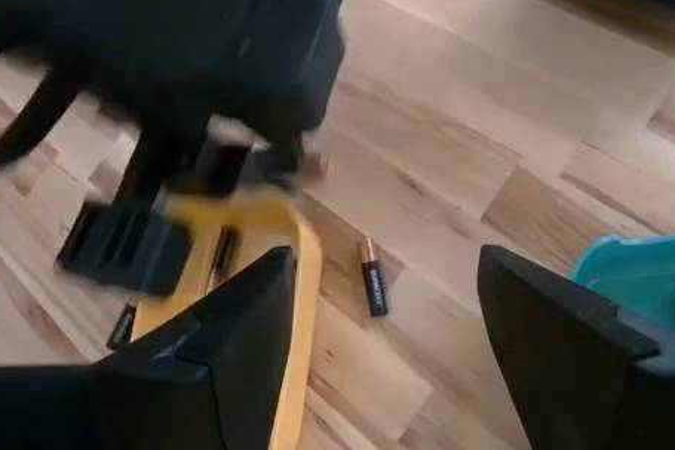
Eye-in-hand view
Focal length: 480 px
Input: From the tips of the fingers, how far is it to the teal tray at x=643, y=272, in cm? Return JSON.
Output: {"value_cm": 18.6}
